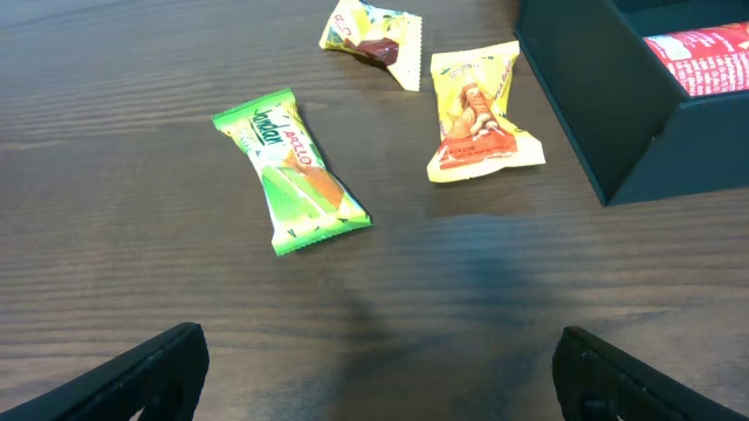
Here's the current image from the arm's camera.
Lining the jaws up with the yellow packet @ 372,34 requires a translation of 0.00 metres left and 0.07 metres up.
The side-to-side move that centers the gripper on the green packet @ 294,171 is 0.05 metres left.
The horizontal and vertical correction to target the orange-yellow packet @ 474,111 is 0.06 metres right and 0.03 metres up.
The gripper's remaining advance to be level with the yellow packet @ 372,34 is 0.25 metres.
